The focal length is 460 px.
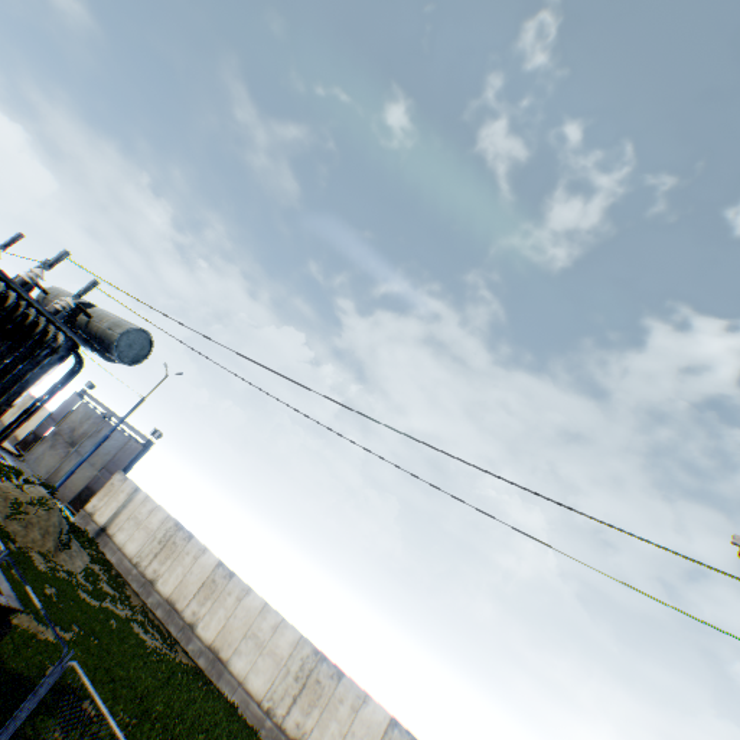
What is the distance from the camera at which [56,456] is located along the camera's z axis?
33280 millimetres

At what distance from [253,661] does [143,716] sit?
744 cm

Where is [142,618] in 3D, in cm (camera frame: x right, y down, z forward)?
(-1072, 1154, 2237)

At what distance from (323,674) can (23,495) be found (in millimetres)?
15543

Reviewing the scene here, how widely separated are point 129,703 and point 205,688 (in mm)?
6068

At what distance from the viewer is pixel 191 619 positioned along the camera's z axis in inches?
904

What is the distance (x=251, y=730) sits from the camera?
18761mm

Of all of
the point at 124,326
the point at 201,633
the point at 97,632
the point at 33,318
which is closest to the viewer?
the point at 33,318

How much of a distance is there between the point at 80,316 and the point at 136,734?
37.9ft

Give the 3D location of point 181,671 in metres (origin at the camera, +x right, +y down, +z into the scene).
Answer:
(-7.71, 12.16, 19.53)

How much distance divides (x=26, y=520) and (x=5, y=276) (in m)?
17.7

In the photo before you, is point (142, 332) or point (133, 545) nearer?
point (142, 332)

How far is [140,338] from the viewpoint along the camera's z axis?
9.32 metres

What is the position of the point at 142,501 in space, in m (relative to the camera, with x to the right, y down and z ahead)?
(-13.75, 7.77, 28.26)

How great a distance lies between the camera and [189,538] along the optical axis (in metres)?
25.7

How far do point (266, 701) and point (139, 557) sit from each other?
1088cm

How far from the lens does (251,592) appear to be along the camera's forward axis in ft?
75.0

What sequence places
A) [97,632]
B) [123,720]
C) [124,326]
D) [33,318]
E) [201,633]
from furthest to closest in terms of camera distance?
[201,633], [97,632], [123,720], [124,326], [33,318]

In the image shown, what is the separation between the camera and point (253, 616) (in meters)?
22.1

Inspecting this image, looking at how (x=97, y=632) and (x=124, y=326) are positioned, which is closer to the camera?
(x=124, y=326)

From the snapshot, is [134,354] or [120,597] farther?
[120,597]

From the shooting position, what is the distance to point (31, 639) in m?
13.5

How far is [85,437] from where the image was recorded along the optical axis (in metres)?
33.6
